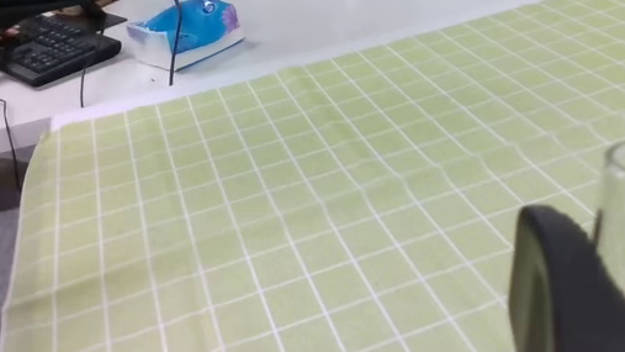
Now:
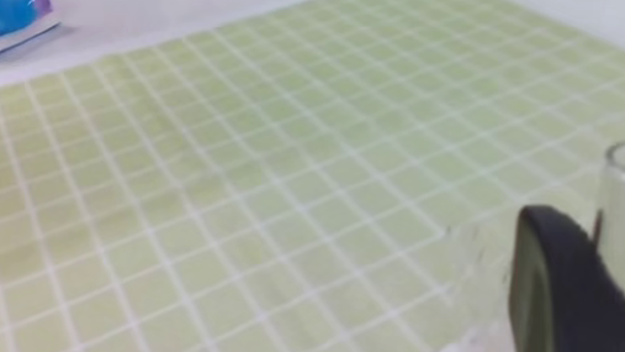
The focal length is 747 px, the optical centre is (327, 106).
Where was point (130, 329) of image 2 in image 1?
[322, 317]
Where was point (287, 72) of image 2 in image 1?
[464, 86]
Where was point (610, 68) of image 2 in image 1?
out of view
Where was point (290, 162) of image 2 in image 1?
[470, 172]
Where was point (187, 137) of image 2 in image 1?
[368, 144]
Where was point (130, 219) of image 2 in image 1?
[317, 217]
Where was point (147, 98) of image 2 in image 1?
[328, 107]
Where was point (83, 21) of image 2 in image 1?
[265, 36]
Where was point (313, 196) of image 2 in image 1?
[496, 207]
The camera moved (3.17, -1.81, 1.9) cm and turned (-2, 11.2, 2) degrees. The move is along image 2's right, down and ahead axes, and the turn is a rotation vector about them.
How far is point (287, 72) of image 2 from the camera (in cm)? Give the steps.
In image 1: (464, 86)
Lens distortion: small
With the camera's turn undone = (464, 86) rotated by (2, -11.2, -2) degrees = (315, 58)
Disparity in x = 315 - 287 = 28 px
Pixels from centre = 315 - 327 = -12 px
Depth = (focal length * move right - pixels from centre * move ahead) / disparity = (747 * 3.17 - (-12) * 1.9) / 28 = (2367.99 - (-22.8)) / 28 = 2390.79 / 28 = 85.4 cm
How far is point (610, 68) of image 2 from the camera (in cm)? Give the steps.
In image 1: out of view, so can't triangulate
Estimated depth ≈ 81.3 cm
